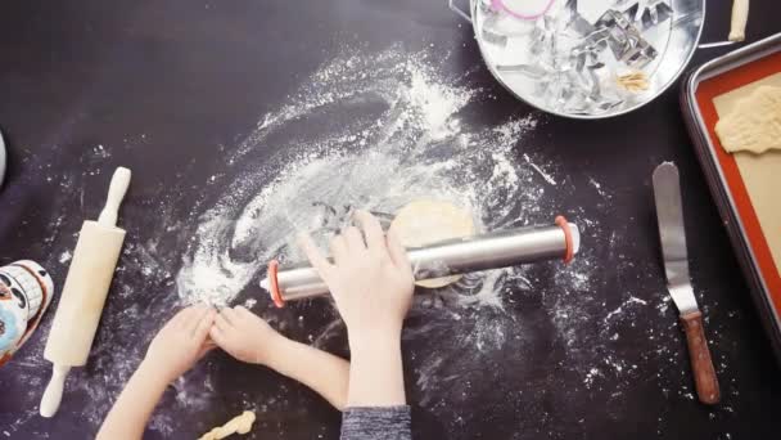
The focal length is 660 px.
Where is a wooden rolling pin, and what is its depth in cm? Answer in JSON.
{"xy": [84, 293], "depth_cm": 86.9}
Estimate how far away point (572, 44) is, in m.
0.86
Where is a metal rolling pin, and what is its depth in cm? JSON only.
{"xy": [446, 257], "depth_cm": 81.7}
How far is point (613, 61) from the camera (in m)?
0.86
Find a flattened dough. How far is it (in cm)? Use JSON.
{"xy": [432, 229], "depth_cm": 89.5}
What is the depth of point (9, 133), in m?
0.91
